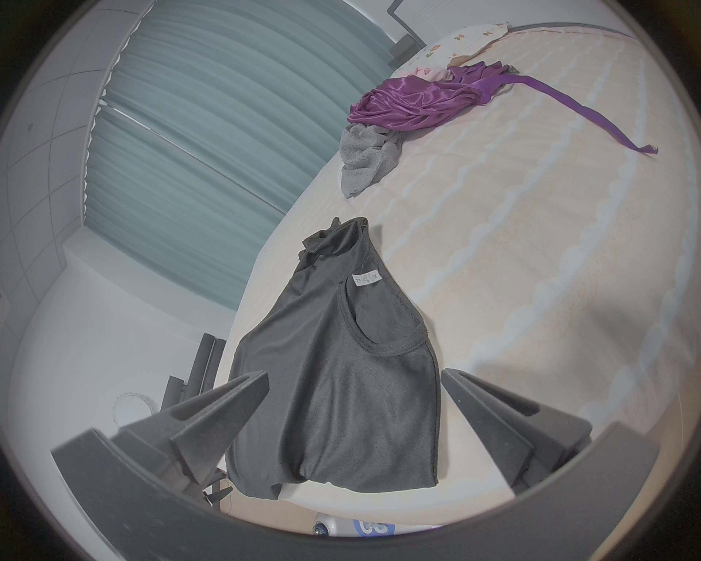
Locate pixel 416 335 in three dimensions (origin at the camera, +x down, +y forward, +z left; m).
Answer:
(0.043, 0.141, -0.052)

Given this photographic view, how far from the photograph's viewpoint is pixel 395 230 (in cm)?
23.8

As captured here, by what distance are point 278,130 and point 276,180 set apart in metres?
0.414

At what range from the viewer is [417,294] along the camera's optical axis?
17.1cm

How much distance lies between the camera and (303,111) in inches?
43.09

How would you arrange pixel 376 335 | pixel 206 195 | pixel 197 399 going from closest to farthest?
1. pixel 197 399
2. pixel 376 335
3. pixel 206 195

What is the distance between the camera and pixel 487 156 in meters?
0.166

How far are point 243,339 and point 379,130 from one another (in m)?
0.673

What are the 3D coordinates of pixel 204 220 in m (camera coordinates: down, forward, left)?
(-0.589, 1.520, 1.420)

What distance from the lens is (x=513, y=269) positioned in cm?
11.2

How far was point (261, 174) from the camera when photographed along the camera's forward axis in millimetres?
1368

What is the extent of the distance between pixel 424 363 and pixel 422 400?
27 millimetres

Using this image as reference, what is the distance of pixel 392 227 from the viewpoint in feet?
0.812

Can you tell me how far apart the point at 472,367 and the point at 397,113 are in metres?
0.418

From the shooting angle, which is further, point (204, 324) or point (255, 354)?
point (204, 324)

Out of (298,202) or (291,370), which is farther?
(298,202)

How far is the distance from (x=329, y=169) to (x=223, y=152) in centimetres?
106.8

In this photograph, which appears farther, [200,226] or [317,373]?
[200,226]

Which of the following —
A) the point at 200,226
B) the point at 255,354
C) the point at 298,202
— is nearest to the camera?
the point at 255,354

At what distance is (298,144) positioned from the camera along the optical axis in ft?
4.139

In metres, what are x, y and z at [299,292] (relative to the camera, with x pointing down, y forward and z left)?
(0.023, 0.373, 0.101)

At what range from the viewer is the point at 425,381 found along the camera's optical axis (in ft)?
0.399

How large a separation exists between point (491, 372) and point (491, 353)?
1.2 cm
